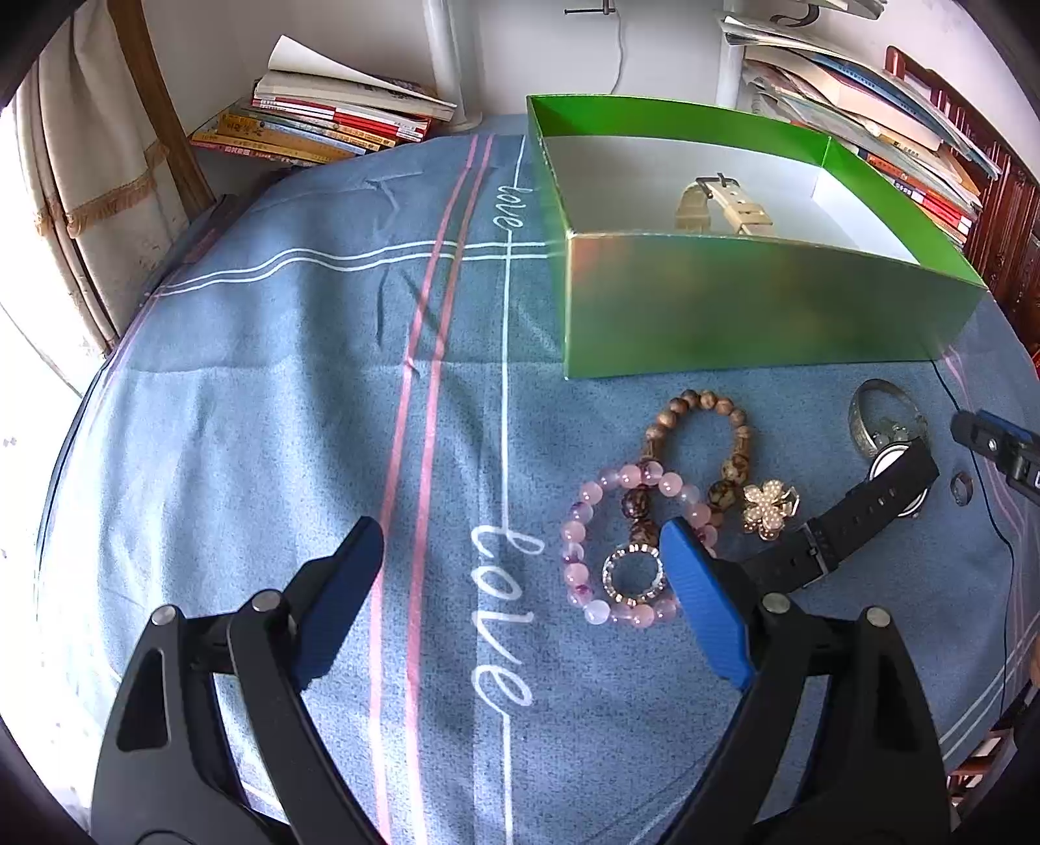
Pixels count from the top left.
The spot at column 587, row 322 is 3.6 cm above the tabletop.
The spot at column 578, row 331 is 3.2 cm above the tabletop.
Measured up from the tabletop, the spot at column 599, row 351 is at 1.9 cm.
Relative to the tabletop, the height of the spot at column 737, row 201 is 5.8 cm.
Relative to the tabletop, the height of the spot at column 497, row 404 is 0.0 cm.
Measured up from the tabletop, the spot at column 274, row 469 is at 0.0 cm.
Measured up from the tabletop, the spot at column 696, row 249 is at 6.8 cm.
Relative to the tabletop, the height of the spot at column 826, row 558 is 2.5 cm.
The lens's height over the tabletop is 13.8 cm.
